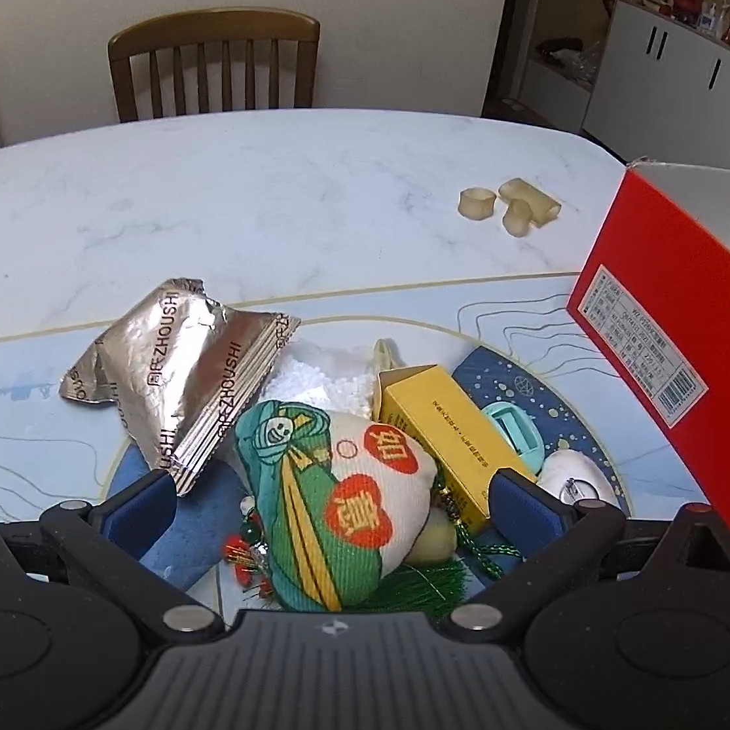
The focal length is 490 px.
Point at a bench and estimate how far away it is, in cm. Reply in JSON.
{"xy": [272, 196], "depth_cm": 36.0}
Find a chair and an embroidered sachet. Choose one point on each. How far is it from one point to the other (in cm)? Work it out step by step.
Chair: at (215, 27), depth ≈ 84.8 cm
Embroidered sachet: at (338, 497), depth ≈ 14.5 cm
Offset in the image plane ≈ 78.2 cm
Depth offset = 84.8 - 14.5 = 70.3 cm
Total distance = sqrt(offset in the image plane^2 + depth offset^2) = sqrt(78.2^2 + 70.3^2) = 105.2 cm
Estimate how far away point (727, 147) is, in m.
1.373
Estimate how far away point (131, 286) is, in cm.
28.4
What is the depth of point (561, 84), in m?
2.258
